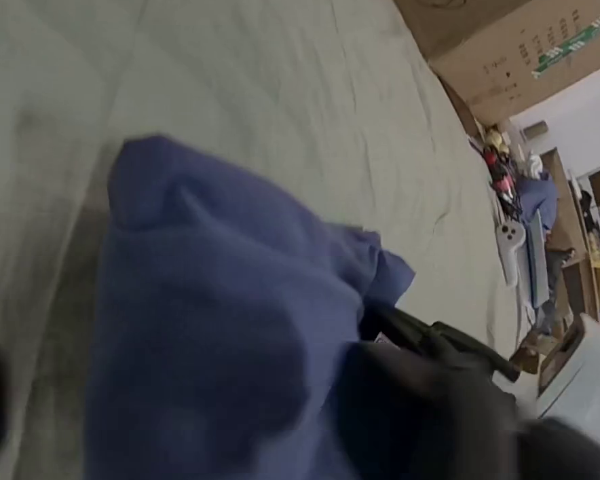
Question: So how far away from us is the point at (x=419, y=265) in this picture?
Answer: ~38.5 cm.

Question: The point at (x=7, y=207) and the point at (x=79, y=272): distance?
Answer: ~3.7 cm.

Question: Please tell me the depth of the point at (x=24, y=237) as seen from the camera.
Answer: ~11.4 cm.

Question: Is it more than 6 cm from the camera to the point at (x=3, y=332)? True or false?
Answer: True.

